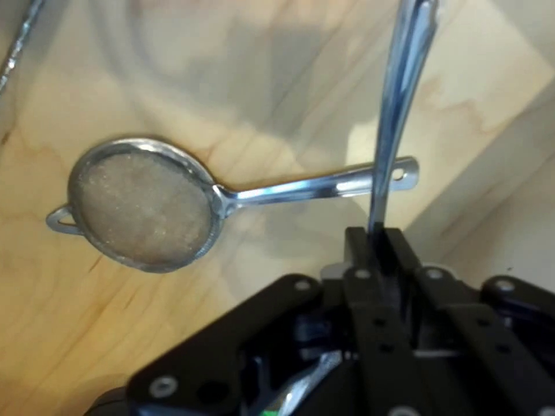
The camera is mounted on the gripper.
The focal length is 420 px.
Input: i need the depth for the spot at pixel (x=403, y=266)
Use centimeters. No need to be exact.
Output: Somewhere near 14 cm.
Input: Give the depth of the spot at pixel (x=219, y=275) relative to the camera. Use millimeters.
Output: 245 mm from the camera.
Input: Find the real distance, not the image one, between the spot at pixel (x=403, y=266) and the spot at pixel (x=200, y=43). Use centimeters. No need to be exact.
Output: My estimate is 12 cm.
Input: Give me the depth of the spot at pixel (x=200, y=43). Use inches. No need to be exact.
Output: Close to 7 in.
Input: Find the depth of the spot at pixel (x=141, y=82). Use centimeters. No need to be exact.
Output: That's 19 cm.
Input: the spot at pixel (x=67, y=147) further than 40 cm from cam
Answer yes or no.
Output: No
